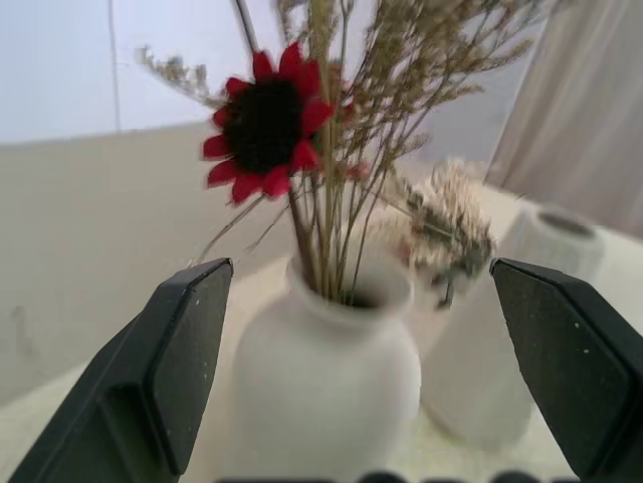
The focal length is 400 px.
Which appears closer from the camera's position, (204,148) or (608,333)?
(608,333)

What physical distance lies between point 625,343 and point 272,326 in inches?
4.35

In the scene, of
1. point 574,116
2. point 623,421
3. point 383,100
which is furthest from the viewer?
point 574,116

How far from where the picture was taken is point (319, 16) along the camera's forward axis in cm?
10.5

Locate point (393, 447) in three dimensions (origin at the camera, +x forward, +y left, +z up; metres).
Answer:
(0.154, -0.028, -0.079)

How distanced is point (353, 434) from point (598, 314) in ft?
0.30

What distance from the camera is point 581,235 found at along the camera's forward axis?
0.20 meters

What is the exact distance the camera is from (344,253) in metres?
0.14

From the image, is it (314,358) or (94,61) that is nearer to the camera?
(314,358)

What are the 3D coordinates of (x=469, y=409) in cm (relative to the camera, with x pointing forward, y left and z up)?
(24.0, -9.0, -10.0)

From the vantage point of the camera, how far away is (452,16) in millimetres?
100

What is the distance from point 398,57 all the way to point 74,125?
56.4 centimetres

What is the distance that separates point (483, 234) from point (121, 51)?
1.724ft

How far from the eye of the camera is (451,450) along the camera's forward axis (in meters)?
0.25

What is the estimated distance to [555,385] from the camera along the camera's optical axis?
0.255 feet

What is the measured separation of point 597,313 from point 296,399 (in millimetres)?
95

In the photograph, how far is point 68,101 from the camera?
0.51m

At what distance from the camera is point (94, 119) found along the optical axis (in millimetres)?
549

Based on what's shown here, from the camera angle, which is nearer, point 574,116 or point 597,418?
point 597,418

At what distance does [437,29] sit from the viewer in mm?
104

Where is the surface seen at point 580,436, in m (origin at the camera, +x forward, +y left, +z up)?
(0.071, -0.047, -0.035)

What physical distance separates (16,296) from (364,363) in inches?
11.28

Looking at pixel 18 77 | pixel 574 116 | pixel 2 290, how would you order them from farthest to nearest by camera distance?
pixel 574 116 > pixel 18 77 > pixel 2 290
